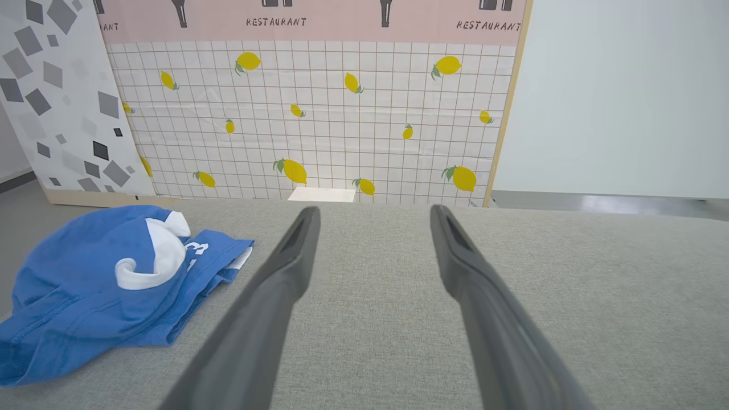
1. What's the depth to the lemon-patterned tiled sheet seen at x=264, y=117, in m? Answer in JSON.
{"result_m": 0.902}
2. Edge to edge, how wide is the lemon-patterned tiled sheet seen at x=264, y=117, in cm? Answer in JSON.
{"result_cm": 46.0}
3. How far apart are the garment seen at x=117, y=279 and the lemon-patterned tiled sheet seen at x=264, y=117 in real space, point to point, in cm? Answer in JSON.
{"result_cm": 76.3}
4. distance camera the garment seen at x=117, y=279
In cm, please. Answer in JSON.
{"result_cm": 21.9}
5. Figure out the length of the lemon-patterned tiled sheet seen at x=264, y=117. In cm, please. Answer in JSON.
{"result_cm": 124.7}
